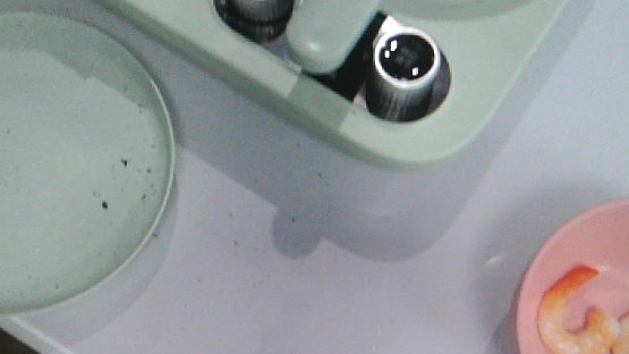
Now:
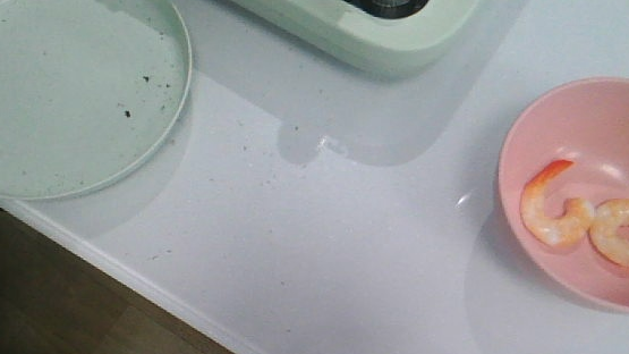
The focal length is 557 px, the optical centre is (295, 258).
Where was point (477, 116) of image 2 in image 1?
[493, 202]
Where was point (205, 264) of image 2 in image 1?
out of view
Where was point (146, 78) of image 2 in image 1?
[124, 162]
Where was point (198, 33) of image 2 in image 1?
[182, 101]
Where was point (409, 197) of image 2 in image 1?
[416, 300]
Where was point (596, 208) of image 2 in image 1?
[621, 321]
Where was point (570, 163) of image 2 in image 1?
[596, 273]
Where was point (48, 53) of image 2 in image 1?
[13, 130]
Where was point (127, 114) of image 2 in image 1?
[104, 204]
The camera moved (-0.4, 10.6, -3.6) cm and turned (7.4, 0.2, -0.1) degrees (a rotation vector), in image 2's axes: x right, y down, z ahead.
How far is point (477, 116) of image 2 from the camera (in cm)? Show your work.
Match in image 1: (493, 202)
Lens distortion: small
Without the rotation = (493, 202) rotated by (-7.4, -0.2, 0.1) degrees = (490, 274)
Disparity in y = 274 − 116 = 158 px
Pixels from centre = 274 − 258 = 16 px
Depth = (focal length × move down − pixels from centre × move ahead) ÷ disparity = (557 × 10.6 − 16 × (-3.6)) ÷ 158 = (5904.2 − (-57.6)) ÷ 158 = 5961.8 ÷ 158 = 37.7 cm
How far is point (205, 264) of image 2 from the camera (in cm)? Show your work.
Match in image 1: out of view, so can't triangulate
Estimated depth ≈ 34.3 cm
